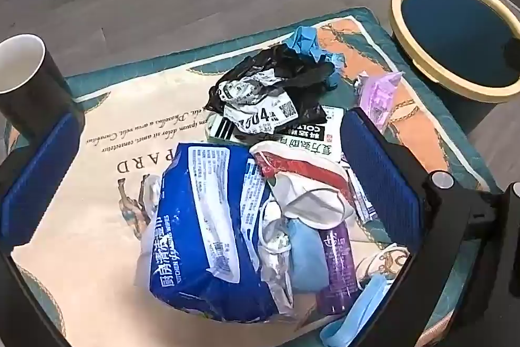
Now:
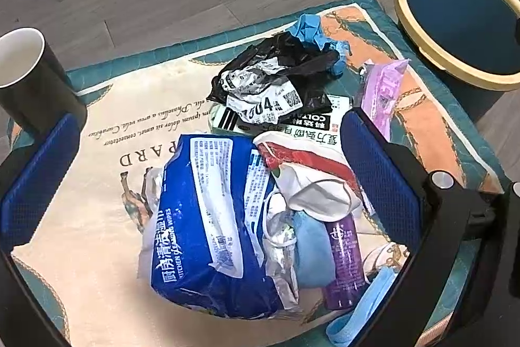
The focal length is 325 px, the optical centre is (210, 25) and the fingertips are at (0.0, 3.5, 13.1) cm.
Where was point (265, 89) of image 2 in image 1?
[262, 99]
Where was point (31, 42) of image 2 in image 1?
[31, 49]
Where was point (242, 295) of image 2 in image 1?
[238, 300]
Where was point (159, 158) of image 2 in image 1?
[156, 165]
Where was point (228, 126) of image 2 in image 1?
[225, 135]
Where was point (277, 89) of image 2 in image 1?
[274, 100]
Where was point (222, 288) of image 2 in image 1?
[219, 293]
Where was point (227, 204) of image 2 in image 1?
[224, 211]
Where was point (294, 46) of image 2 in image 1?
[291, 58]
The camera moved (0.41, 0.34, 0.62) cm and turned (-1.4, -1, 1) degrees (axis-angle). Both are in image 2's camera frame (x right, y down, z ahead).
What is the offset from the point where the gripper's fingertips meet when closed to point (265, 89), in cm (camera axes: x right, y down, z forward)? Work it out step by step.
Match in image 1: (262, 99)
Lens distortion: small
Without the rotation = (262, 99) rotated by (1.4, 1, -1) degrees = (269, 90)
Shift in x = 269 - 265 = 4 px, too small to triangulate
Depth: about 28.3 cm
Right of the camera: about 5.0 cm
Down from the camera: about 5.6 cm
Offset = (right, down, depth) - fingertips = (5.0, 5.6, 28.3) - (0.0, 3.5, 13.1) = (5.0, 2.1, 15.2) cm
Between the fingers? no
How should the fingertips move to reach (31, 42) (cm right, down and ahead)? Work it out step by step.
Match in image 1: (31, 49)
Lens distortion: too large to triangulate
Depth: about 29.3 cm
Right of the camera: about -18.1 cm
Down from the camera: about 1.7 cm
Offset = (right, down, depth) - fingertips = (-18.1, 1.7, 29.3) - (0.0, 3.5, 13.1) = (-18.1, -1.8, 16.2) cm
Between the fingers? no
